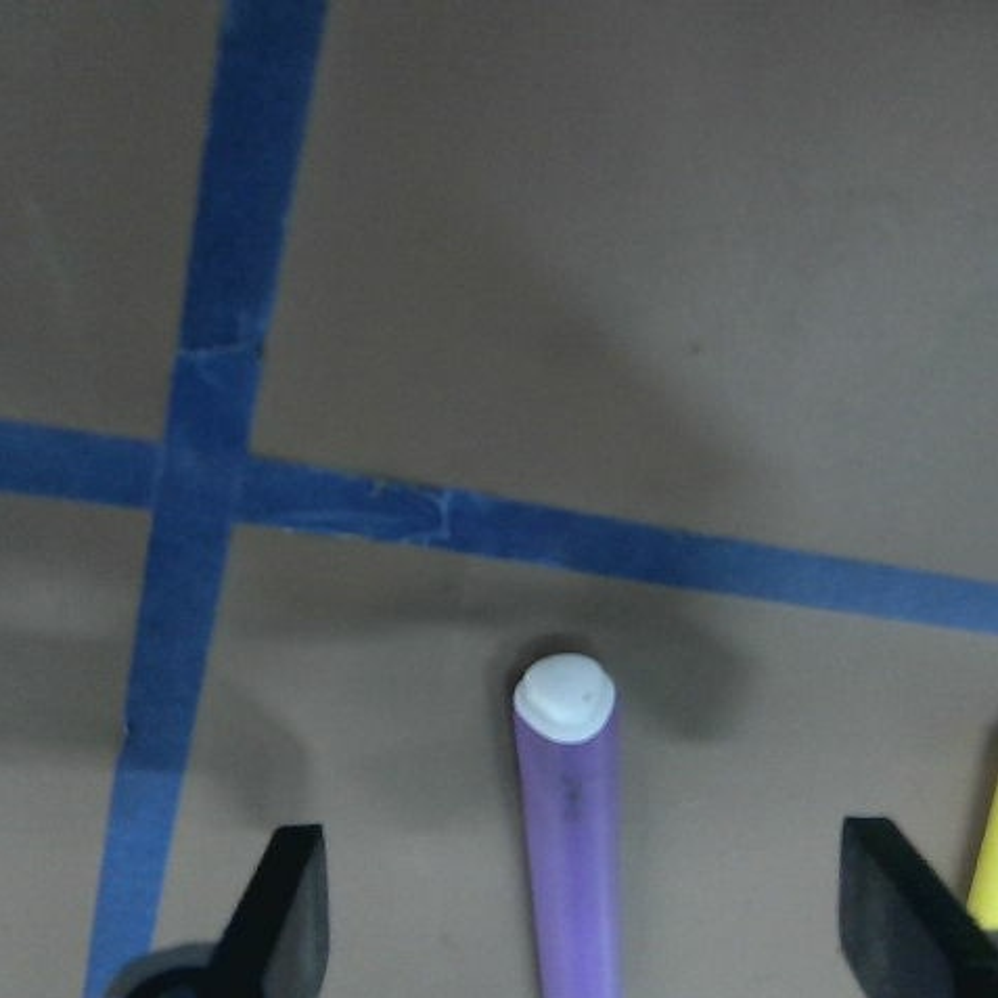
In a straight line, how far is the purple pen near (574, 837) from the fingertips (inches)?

0.4

